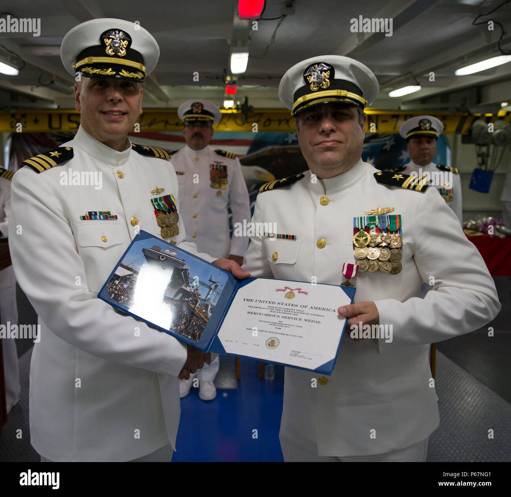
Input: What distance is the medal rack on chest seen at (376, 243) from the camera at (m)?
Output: 1.163 m
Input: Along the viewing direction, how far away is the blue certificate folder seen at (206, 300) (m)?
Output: 1.140 m
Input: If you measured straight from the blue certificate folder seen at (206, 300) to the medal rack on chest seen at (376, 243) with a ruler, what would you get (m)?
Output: 0.380 m
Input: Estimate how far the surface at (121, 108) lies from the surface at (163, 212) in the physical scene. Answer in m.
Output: 0.263 m
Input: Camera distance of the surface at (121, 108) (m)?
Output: 1.175 m
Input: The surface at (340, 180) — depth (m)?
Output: 1.222 m
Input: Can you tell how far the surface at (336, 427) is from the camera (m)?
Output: 1.171 m
